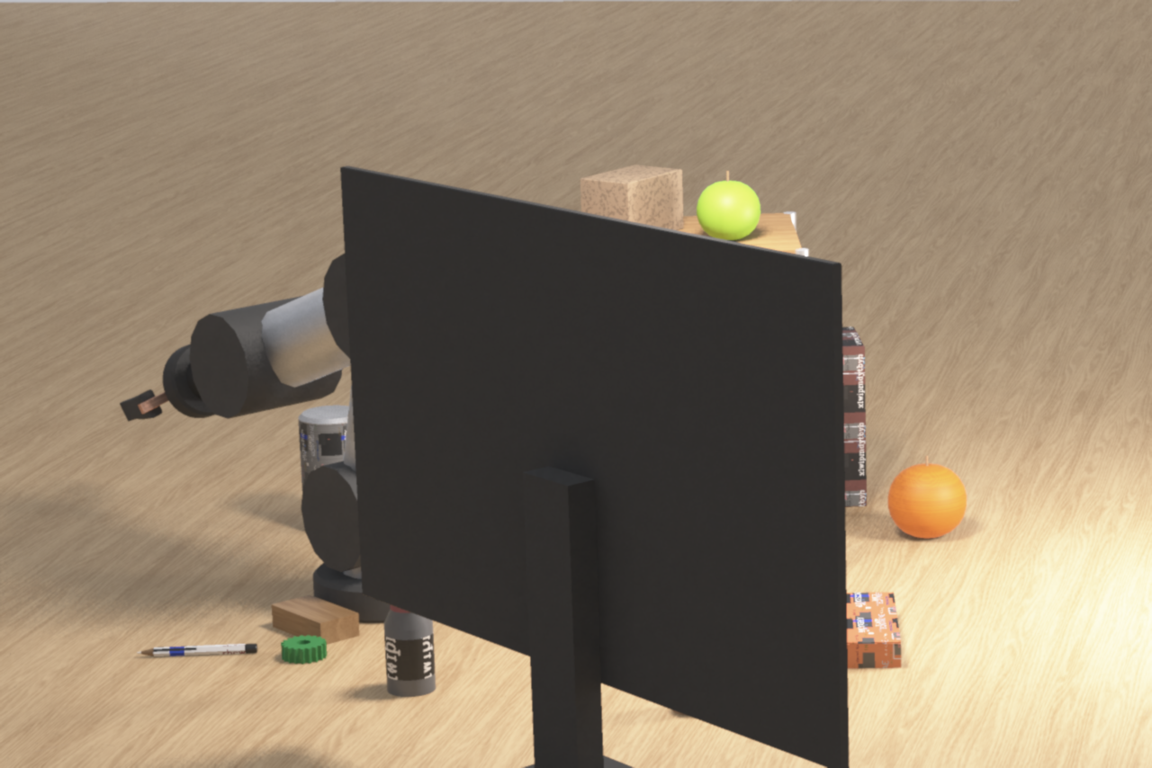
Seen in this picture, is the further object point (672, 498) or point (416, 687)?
point (416, 687)

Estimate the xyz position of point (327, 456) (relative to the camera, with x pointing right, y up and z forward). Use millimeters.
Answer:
(-252, -73, 3289)

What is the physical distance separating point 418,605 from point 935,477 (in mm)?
742

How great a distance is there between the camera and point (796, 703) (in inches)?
89.96

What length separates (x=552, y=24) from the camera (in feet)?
23.764

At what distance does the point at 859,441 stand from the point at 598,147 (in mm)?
2334

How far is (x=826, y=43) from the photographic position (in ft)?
22.266

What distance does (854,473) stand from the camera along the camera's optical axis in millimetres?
3340

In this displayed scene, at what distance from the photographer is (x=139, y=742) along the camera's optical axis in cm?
272.4

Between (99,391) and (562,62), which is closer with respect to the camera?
(99,391)

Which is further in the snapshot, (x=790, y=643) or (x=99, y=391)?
(x=99, y=391)

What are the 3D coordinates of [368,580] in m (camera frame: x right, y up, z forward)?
(-0.172, -0.163, 2.696)

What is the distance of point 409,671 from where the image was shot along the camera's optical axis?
9.211ft

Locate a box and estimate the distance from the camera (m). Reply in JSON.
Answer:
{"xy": [636, 195], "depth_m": 3.073}

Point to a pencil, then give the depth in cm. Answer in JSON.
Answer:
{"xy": [201, 650], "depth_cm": 294.1}

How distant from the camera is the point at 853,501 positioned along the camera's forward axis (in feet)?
10.981

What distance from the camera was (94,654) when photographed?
295.9cm

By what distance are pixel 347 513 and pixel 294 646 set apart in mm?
151

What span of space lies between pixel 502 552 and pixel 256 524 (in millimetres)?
868
